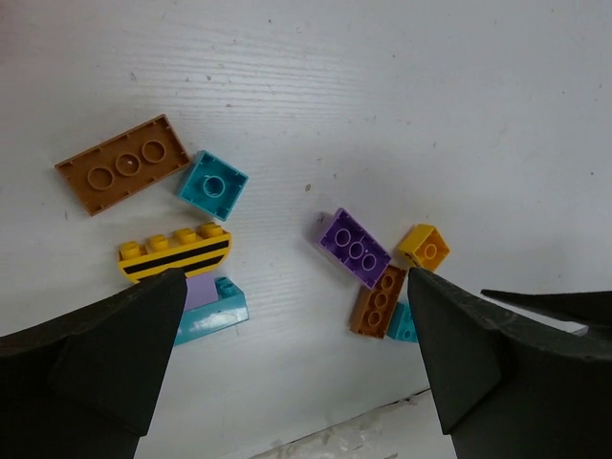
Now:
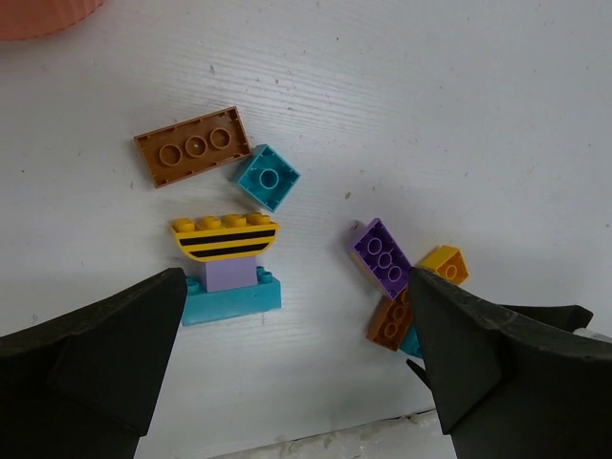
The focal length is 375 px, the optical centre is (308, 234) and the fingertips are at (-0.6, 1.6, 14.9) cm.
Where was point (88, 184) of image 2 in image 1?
[16, 222]
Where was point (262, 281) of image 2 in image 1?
[224, 295]
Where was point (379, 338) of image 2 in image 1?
[363, 329]
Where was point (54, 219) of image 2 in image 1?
out of view
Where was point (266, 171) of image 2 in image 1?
[210, 179]
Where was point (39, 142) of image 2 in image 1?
out of view
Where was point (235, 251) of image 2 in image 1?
[188, 269]
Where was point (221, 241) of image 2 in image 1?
[171, 262]
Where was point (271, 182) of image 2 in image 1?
[218, 189]
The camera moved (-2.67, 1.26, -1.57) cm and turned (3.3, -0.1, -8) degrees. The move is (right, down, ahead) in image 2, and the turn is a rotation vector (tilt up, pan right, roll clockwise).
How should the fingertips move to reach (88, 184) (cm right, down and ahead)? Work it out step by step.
In image 1: (16, 222)
Lens distortion: small
With the camera's turn undone = (16, 222) rotated by (-3.3, 0.1, 8) degrees = (21, 203)
Parallax in x = 21 - 88 = -67 px
Pixels from centre = 21 - 308 = -287 px
Depth = (focal length * move right - pixels from centre * move ahead) / parallax = (375 * (-2.67) - (-287) * (-1.57)) / (-67) = (-1001.25 - 450.59) / (-67) = -1451.84 / (-67) = 21.7 cm
Right of the camera ~ -12.9 cm
Down from the camera ~ -3.0 cm
Offset = (right, down, depth) - fingertips = (-12.9, -3.0, 21.7) - (-0.6, 1.6, 14.9) = (-12.3, -4.6, 6.8) cm
Is that point where the fingertips would close? no
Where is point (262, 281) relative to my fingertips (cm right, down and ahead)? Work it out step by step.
In image 1: (224, 295)
Lens distortion: small
With the camera's turn undone = (224, 295) rotated by (-3.3, 0.1, 8) degrees = (215, 305)
Parallax in x = 215 - 262 = -47 px
Pixels from centre = 215 - 308 = -93 px
Depth = (focal length * move right - pixels from centre * move ahead) / parallax = (375 * (-2.67) - (-93) * (-1.57)) / (-47) = (-1001.25 - 146.01) / (-47) = -1147.26 / (-47) = 24.4 cm
Right of the camera = (x - centre x) * depth / focal length = (262 - 308) * 24.4 / 375 = -3.0 cm
Down from the camera = (y - centre y) * depth / focal length = (281 - 234) * 24.4 / 375 = 3.1 cm
Offset = (right, down, depth) - fingertips = (-3.0, 3.1, 24.4) - (-0.6, 1.6, 14.9) = (-2.4, 1.5, 9.5) cm
Is that point where the fingertips would close? no
